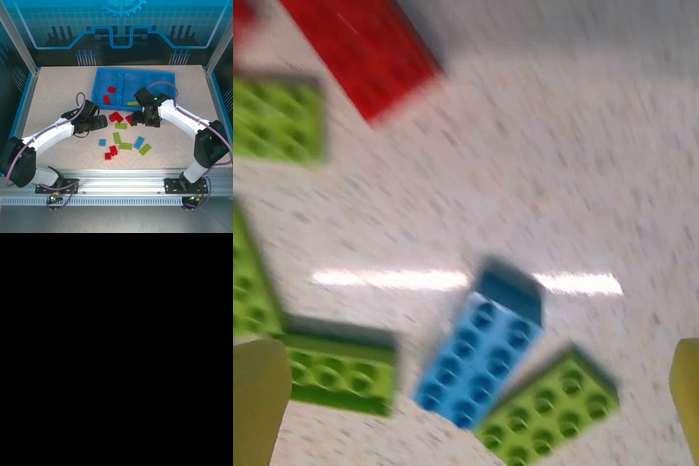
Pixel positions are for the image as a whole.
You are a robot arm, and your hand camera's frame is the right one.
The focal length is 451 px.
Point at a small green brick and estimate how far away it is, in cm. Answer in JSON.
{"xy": [545, 415], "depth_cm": 19.9}
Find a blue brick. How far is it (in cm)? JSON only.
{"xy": [476, 356], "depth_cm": 18.6}
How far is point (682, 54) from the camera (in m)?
0.160
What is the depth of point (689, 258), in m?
0.181
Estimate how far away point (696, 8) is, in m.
0.155
